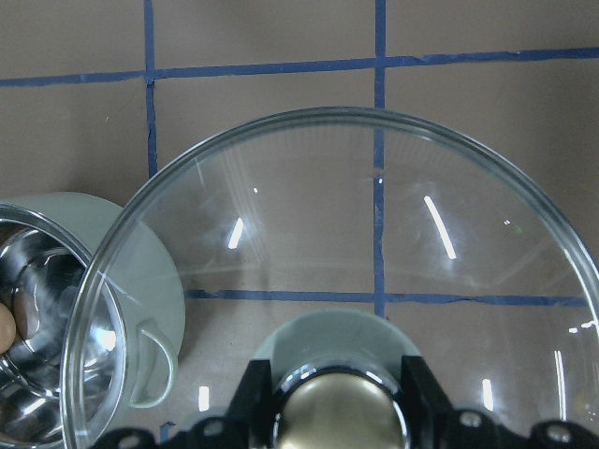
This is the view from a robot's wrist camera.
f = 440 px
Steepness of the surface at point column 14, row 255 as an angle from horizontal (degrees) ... 26 degrees
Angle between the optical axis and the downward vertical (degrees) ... 10 degrees
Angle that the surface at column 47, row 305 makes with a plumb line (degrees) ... 88 degrees
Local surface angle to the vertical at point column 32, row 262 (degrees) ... 73 degrees
